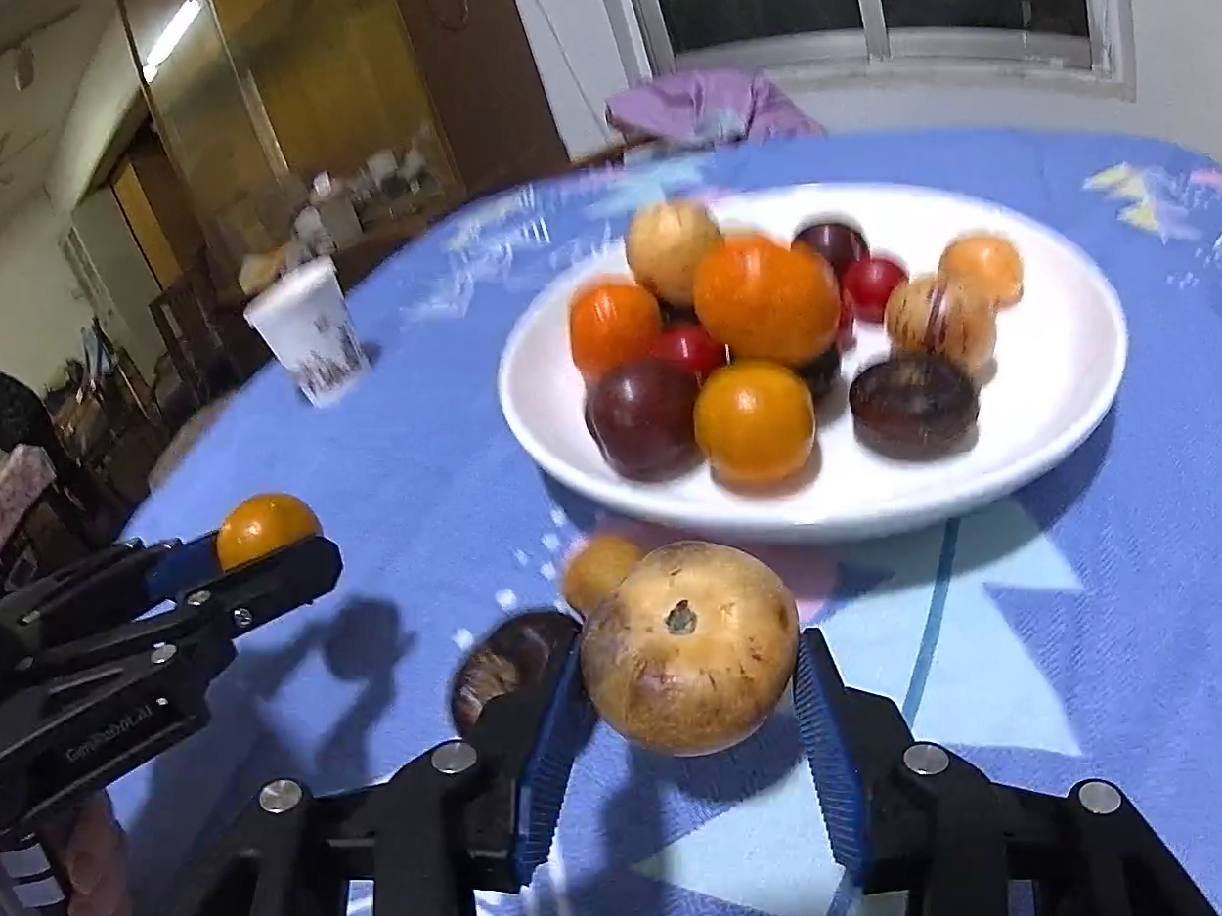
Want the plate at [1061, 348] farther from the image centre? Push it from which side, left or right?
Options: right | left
left
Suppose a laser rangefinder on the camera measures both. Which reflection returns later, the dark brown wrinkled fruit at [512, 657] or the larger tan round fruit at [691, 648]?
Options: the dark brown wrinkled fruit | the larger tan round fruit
the dark brown wrinkled fruit
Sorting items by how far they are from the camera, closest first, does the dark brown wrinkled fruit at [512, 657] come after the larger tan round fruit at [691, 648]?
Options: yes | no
yes
